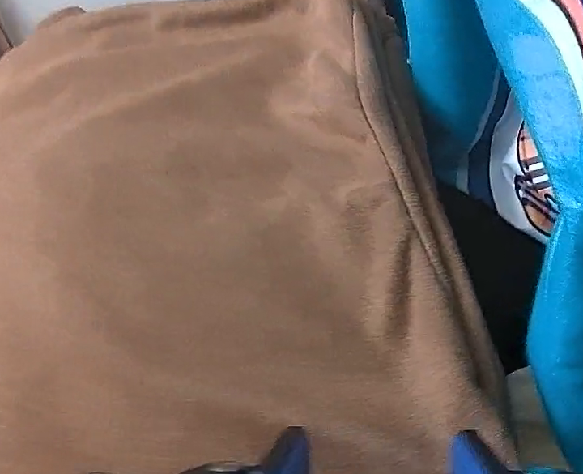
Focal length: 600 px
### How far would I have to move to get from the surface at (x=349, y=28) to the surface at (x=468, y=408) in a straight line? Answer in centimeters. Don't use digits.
Nineteen centimetres

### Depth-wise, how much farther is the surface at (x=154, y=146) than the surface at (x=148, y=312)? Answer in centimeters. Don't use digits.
Five centimetres

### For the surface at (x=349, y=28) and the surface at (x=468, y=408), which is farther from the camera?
The surface at (x=349, y=28)

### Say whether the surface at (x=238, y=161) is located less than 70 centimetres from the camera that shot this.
Yep

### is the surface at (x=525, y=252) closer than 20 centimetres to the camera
Nope

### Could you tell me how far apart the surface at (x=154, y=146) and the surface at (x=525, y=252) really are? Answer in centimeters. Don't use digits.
Eighteen centimetres

